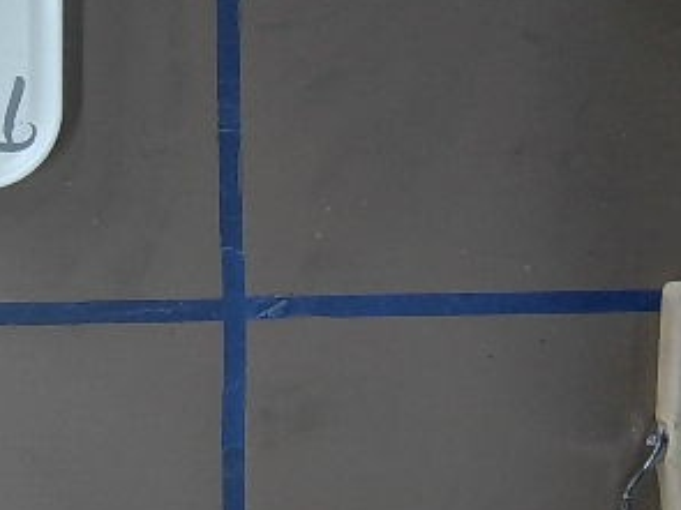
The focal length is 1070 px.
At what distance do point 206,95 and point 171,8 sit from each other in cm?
3.9

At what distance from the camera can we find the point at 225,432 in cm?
46.8

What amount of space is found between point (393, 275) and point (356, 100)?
0.254ft

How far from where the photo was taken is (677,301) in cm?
48.4

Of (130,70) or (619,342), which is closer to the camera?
(130,70)

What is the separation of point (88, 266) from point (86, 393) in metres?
0.056

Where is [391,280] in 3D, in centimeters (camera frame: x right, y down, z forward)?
(2.2, 1.1, 47.6)

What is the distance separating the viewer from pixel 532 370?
487mm

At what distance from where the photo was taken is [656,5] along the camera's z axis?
486 millimetres

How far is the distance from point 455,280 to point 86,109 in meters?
0.177

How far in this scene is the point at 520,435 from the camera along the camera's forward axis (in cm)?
48.8

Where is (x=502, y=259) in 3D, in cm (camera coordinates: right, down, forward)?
(7.0, 0.2, 48.3)

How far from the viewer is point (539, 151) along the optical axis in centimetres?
48.2

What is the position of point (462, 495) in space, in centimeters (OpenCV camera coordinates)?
(5.5, 10.8, 48.6)

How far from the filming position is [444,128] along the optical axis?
475mm

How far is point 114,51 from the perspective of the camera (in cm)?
45.1

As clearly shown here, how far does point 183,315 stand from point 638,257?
201 millimetres

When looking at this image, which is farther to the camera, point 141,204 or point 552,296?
point 552,296

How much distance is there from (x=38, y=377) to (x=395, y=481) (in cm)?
16.6

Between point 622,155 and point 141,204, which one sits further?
point 622,155

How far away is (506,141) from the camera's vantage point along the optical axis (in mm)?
480
